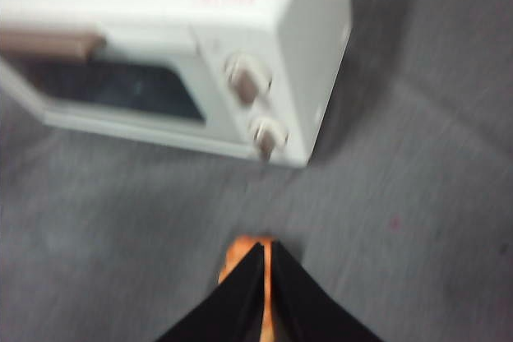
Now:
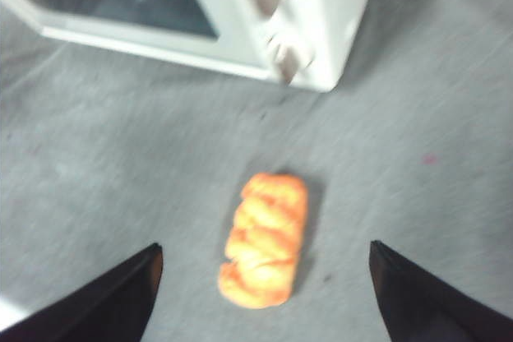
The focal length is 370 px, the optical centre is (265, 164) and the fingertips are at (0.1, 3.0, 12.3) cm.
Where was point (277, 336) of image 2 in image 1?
out of view
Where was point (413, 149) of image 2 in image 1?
[379, 215]
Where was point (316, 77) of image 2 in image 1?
[290, 154]
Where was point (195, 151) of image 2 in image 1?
[181, 222]
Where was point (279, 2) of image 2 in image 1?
[256, 94]
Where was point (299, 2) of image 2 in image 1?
[273, 95]
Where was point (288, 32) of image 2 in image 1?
[266, 117]
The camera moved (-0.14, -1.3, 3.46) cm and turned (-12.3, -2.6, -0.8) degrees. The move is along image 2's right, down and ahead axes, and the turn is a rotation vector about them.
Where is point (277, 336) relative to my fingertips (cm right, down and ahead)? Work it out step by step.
In image 1: out of view, so can't triangulate
Estimated depth ~ 29.7 cm
Right of the camera = (x - centre x) * depth / focal length = (277 - 265) * 29.7 / 370 = 1.0 cm
Down from the camera = (y - centre y) * depth / focal length = (336 - 164) * 29.7 / 370 = 13.8 cm
From the fingertips = (right, down, depth) - fingertips = (1.0, 13.8, 29.7) - (0.1, 3.0, 12.3) = (0.9, 10.8, 17.4) cm
Between the fingers? no
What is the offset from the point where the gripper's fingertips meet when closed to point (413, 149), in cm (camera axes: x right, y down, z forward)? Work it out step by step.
In image 1: (379, 215)
Lens distortion: small
Corrected for the turn = (379, 215) rotated by (12.3, 2.6, 0.8) degrees = (397, 137)
Shift in x = 397 - 413 = -16 px
Pixels from centre = 397 - 265 = 132 px
Depth = (focal length * move right - pixels from centre * move ahead) / shift = (370 * (-0.14) - 132 * 3.46) / (-16) = (-51.8 - 456.72) / (-16) = -508.52 / (-16) = 31.8 cm
Right of the camera = (x - centre x) * depth / focal length = (413 - 265) * 31.8 / 370 = 12.7 cm
Down from the camera = (y - centre y) * depth / focal length = (149 - 164) * 31.8 / 370 = -1.3 cm
From the fingertips = (right, down, depth) - fingertips = (12.7, -1.3, 31.8) - (0.1, 3.0, 12.3) = (12.6, -4.3, 19.5) cm
Between the fingers? no
